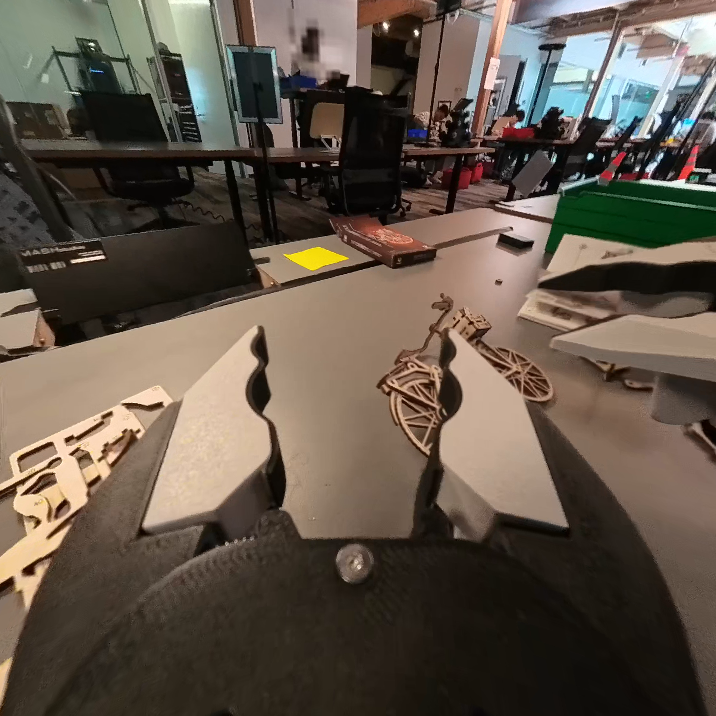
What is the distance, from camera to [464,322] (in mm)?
272

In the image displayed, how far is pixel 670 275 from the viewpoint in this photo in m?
0.14

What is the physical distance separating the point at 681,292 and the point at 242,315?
1.158ft

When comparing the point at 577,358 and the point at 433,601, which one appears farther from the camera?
the point at 577,358

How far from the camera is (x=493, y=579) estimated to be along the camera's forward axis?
48 millimetres

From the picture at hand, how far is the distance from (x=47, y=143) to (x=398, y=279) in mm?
2659

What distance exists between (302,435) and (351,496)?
0.06m

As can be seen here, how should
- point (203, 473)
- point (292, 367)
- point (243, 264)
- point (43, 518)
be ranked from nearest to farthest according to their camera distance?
point (203, 473) → point (43, 518) → point (292, 367) → point (243, 264)

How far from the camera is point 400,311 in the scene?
1.194 ft

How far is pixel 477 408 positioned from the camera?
87mm

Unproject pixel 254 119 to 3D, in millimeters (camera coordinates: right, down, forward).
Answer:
(-586, -1343, 1694)

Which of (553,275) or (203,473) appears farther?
(553,275)

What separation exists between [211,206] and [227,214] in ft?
1.70

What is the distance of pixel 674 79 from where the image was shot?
15.156ft

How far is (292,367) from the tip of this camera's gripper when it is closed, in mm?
138

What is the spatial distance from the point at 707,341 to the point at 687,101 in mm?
3798

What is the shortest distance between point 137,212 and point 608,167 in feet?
16.28

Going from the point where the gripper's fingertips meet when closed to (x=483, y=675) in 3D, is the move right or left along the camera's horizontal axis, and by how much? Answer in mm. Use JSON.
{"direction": "right", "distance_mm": 16}

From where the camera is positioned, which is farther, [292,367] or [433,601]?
[292,367]

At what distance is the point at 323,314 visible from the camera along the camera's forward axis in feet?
1.15

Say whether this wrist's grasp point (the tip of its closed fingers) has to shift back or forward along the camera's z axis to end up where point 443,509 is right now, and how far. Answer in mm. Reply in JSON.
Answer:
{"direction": "back", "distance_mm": 77}

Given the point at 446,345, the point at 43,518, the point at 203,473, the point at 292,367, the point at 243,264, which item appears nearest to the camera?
the point at 203,473

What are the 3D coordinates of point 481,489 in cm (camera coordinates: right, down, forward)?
(2.7, 2.9, 6.6)

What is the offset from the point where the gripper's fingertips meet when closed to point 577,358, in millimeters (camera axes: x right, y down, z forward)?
(218, 16, 146)

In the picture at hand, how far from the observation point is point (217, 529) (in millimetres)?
60

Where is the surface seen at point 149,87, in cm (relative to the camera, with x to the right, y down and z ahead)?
(-296.6, -385.8, 427.8)

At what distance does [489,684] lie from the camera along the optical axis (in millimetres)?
39
